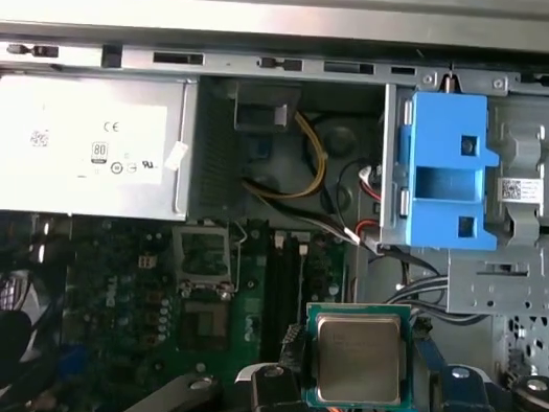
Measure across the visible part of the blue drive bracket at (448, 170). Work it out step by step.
Actual size ≈ 8.0 cm
Endpoints: (446, 246), (452, 94)
Size in pixels = √((452 − 446)² + (246 − 94)²) = 152 px
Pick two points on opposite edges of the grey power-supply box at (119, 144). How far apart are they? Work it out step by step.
Actual size ≈ 7.8 cm
Endpoints: (118, 216), (121, 77)
Size in pixels = √((121 − 118)² + (216 − 77)²) = 139 px
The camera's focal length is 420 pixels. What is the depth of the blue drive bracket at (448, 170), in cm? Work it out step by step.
Depth = focal length × actual size ÷ size in pixels = 420 × 8.0 ÷ 152 = 22.1 cm
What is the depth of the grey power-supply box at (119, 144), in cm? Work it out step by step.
Depth = focal length × actual size ÷ size in pixels = 420 × 7.8 ÷ 139 = 23.6 cm
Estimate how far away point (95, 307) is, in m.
0.359
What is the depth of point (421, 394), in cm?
12.5
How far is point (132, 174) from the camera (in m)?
0.227
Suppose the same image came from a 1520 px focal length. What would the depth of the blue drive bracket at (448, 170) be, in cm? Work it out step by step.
Depth = focal length × actual size ÷ size in pixels = 1520 × 8.0 ÷ 152 = 80.0 cm
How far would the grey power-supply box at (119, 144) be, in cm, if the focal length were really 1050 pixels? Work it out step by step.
Depth = focal length × actual size ÷ size in pixels = 1050 × 7.8 ÷ 139 = 58.9 cm
